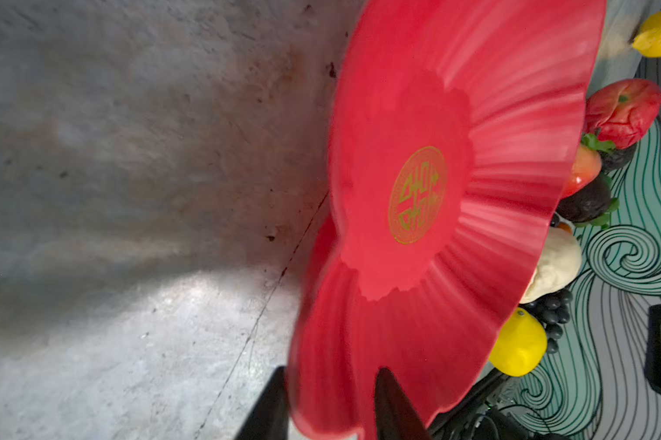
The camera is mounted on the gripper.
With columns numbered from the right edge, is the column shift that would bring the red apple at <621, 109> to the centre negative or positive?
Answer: positive
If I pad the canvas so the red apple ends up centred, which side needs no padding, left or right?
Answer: left
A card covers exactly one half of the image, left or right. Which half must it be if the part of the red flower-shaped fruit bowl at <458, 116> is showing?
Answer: left
